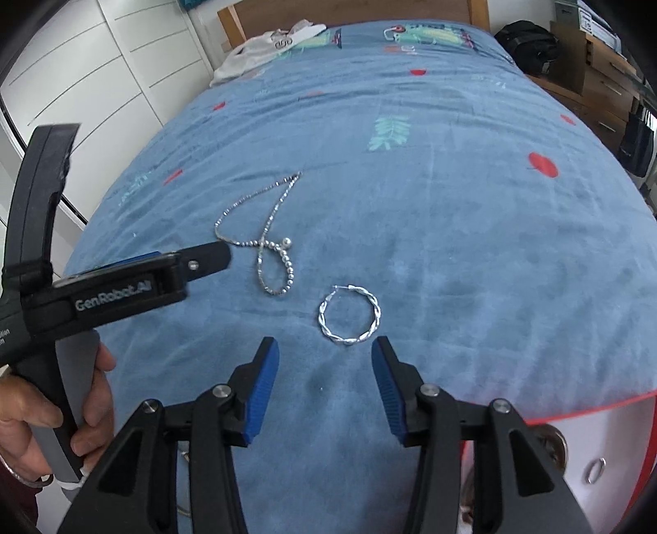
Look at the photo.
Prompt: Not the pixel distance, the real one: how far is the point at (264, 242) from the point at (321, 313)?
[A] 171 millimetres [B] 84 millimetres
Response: B

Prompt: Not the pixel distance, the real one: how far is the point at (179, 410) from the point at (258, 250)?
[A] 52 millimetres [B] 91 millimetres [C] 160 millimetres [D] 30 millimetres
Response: C

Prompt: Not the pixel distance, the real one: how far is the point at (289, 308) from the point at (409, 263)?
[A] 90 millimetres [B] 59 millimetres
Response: A

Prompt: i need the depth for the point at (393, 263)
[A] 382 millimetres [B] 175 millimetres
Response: B

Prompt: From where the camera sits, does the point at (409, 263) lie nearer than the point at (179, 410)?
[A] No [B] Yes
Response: A

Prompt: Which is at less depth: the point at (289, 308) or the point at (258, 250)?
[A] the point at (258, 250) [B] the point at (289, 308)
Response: B

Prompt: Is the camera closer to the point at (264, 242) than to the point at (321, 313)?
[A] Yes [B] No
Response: B

